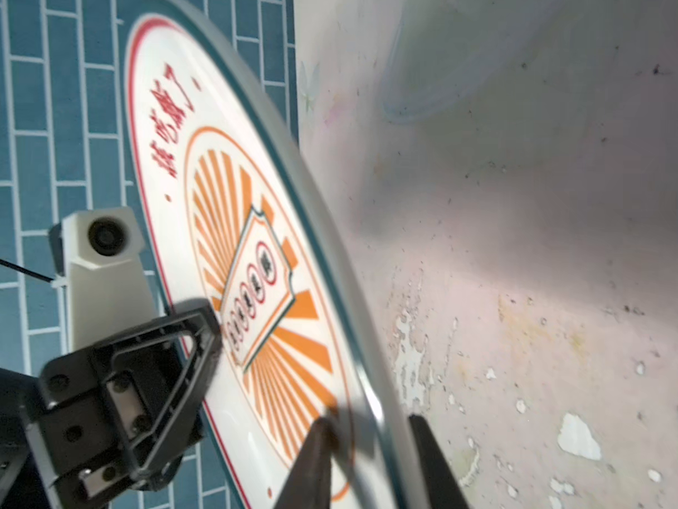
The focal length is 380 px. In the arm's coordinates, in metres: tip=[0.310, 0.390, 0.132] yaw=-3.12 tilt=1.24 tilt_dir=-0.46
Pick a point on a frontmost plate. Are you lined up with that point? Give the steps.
Frontmost plate: pixel (245, 242)
Where the gripper would land if it went straight down: (655, 367)
Offset right in the picture ≈ -0.039 m
Offset up in the picture ≈ 0.043 m
Picture right, in the arm's axes = (cos(yaw), sin(yaw)) = (cos(-3.12), sin(-3.12)) = (-1.000, -0.022)
Picture up, in the arm's axes = (-sin(yaw), cos(yaw)) = (0.022, -1.000)
Move = offset right · picture right + offset up · picture up = -0.039 · (-1.000, -0.022) + 0.043 · (0.022, -1.000) = (0.040, -0.042) m
New position = tip + move = (0.310, 0.390) + (0.040, -0.042) = (0.350, 0.348) m
Distance to move = √(0.040² + (-0.042)²) = 0.058 m
Lined up (within 0.02 m)? 0.058 ≥ 0.02, so no
